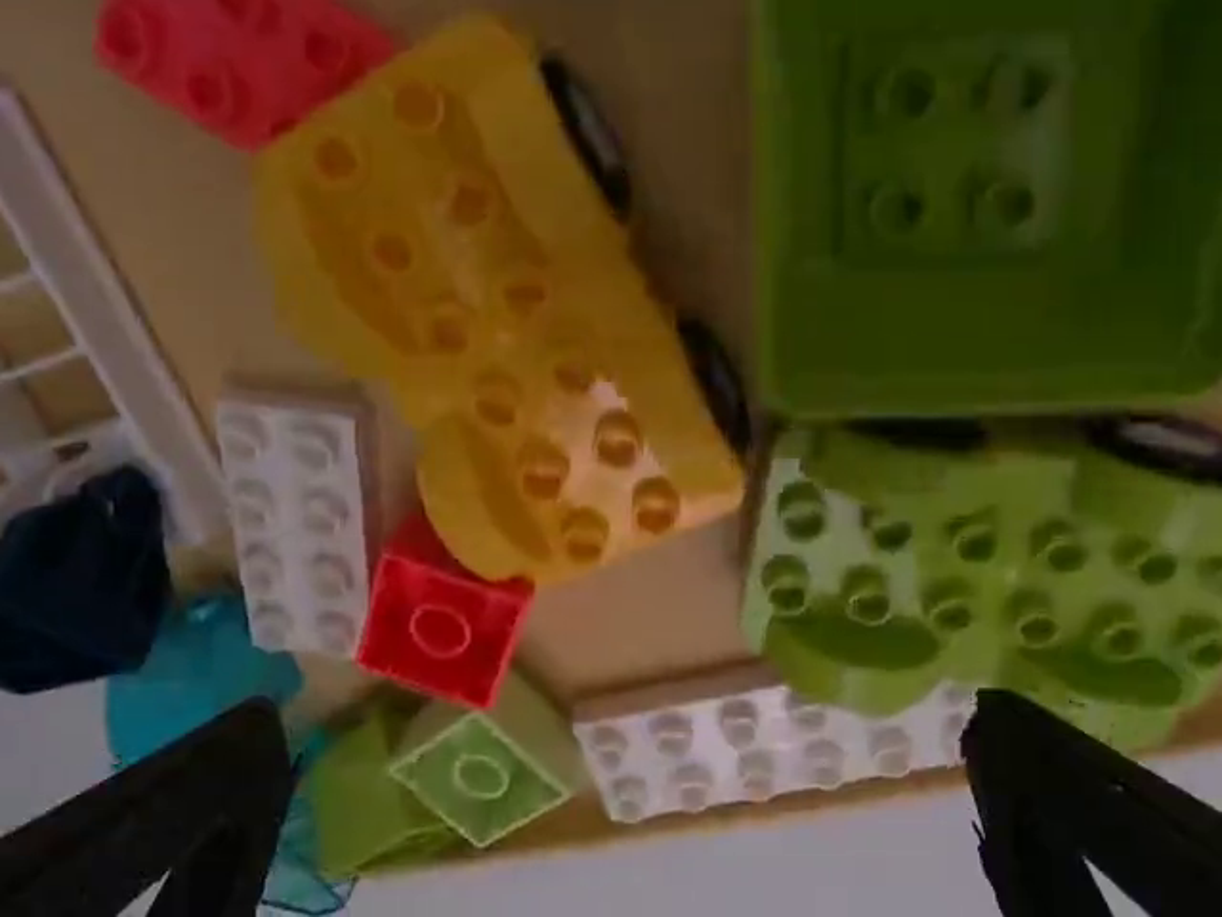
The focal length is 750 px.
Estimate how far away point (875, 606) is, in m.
0.147
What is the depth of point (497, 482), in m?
0.141
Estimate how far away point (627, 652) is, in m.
0.181
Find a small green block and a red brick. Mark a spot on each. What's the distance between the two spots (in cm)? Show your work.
Small green block: pixel (482, 774), depth ≈ 17.6 cm
Red brick: pixel (442, 627), depth ≈ 16.0 cm
Difference in the image plane ≈ 3.9 cm
Depth difference = 17.6 - 16.0 = 1.6 cm
Straight-line distance = sqrt(difference in the image plane^2 + depth difference^2) = sqrt(3.9^2 + 1.6^2) = 4.2 cm
